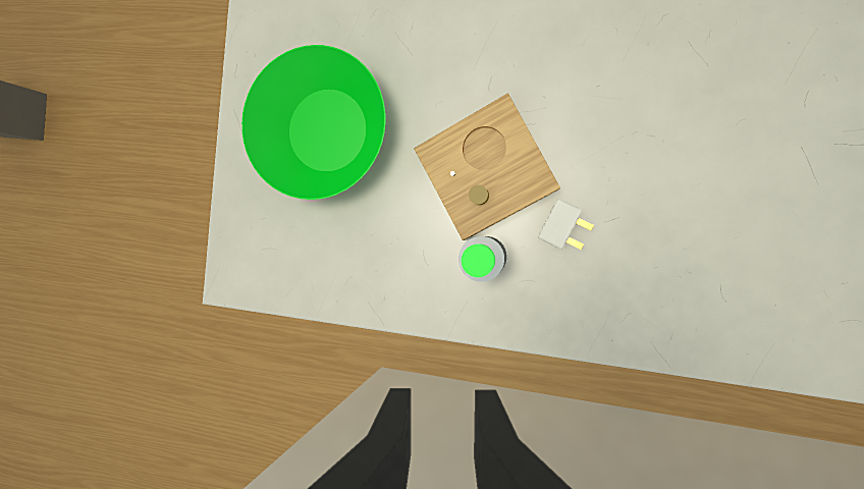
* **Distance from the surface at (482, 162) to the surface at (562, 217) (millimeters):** 103
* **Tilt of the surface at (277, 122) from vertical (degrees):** 41
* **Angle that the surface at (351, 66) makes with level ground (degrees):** 51
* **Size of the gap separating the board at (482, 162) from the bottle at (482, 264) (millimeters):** 5
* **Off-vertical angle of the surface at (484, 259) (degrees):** 90
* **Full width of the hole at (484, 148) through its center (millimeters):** 46
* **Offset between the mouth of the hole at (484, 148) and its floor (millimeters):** 7
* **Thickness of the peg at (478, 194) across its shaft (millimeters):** 20
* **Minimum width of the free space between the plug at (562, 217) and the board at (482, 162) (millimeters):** 8
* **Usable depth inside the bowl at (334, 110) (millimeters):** 41
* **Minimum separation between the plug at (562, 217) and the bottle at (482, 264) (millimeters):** 36
